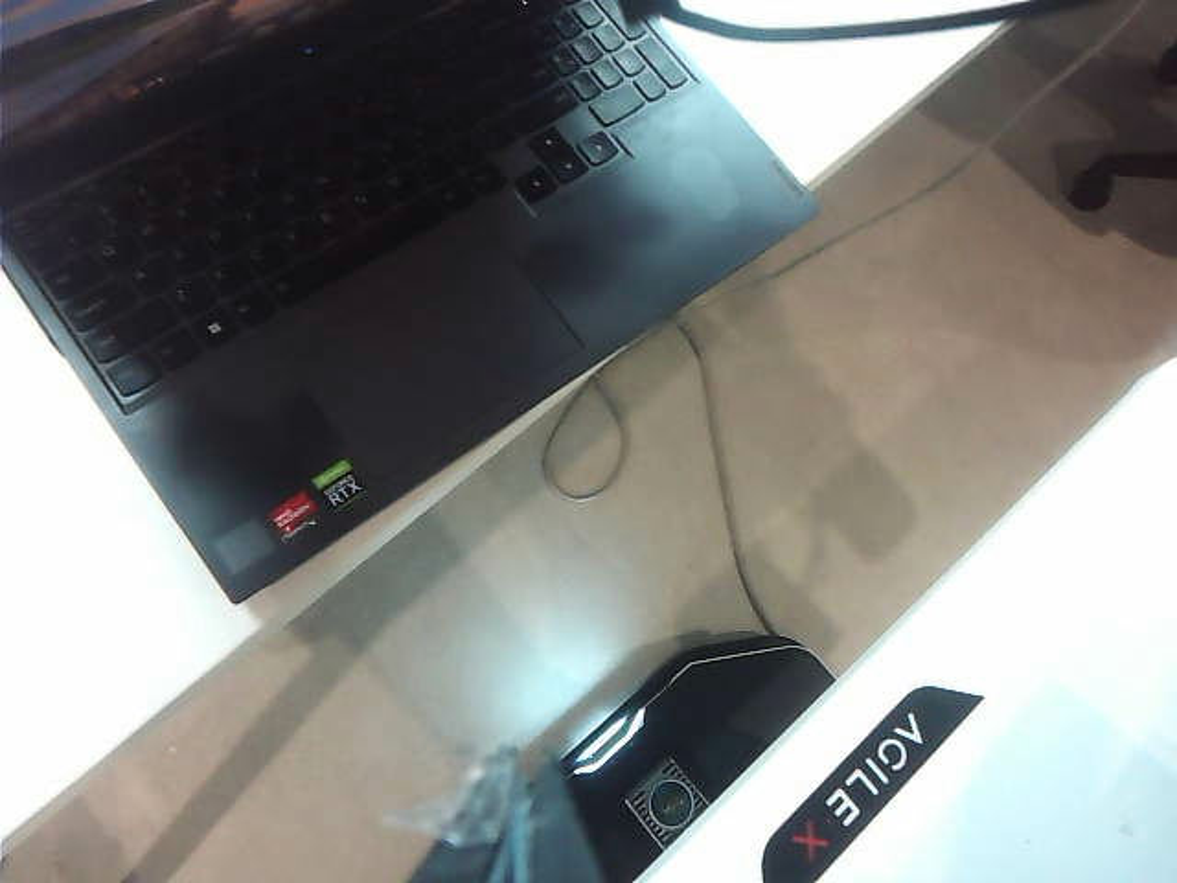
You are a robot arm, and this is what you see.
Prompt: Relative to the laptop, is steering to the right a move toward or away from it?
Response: away from

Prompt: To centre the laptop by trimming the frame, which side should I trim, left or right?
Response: right

